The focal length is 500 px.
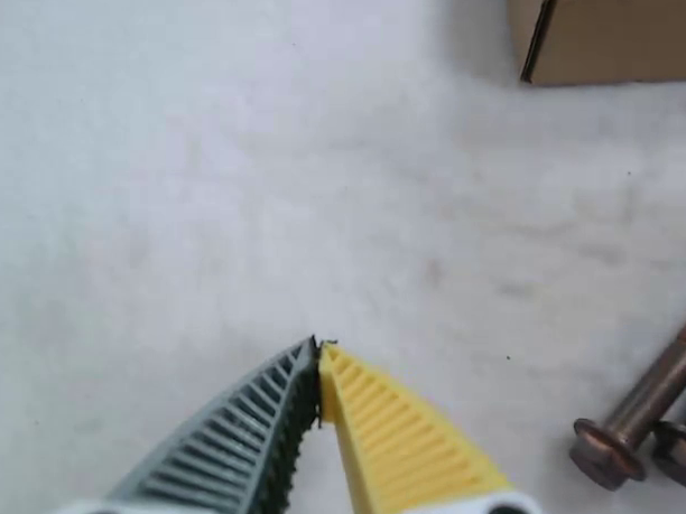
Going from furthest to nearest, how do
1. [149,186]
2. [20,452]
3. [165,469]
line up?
[149,186], [20,452], [165,469]

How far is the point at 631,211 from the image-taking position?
17.5 centimetres

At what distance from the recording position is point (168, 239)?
202 millimetres

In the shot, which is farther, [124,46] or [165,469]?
[124,46]

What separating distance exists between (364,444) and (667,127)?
0.168 m

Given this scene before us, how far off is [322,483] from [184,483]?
0.086 m

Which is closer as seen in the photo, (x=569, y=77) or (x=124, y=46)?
(x=569, y=77)

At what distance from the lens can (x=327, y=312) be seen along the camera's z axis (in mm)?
180

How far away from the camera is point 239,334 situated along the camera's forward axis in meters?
0.182

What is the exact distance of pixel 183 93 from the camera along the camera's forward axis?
229mm

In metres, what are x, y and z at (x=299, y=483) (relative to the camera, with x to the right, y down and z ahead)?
(-0.014, 0.072, 0.161)

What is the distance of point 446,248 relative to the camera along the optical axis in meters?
0.181

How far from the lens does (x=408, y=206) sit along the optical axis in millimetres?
190

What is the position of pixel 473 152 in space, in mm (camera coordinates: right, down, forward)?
(50, -40, 194)

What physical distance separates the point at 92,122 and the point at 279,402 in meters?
0.184

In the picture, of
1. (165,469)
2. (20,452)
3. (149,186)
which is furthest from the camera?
(149,186)

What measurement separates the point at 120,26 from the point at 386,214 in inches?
6.76

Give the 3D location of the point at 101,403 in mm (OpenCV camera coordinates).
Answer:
(-86, 52, 181)

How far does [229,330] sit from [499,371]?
0.094 metres

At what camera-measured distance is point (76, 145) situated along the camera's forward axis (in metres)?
0.228

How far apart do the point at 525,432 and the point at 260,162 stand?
0.140 meters

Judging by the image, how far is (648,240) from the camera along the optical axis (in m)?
0.171

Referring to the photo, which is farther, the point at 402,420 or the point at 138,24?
the point at 138,24
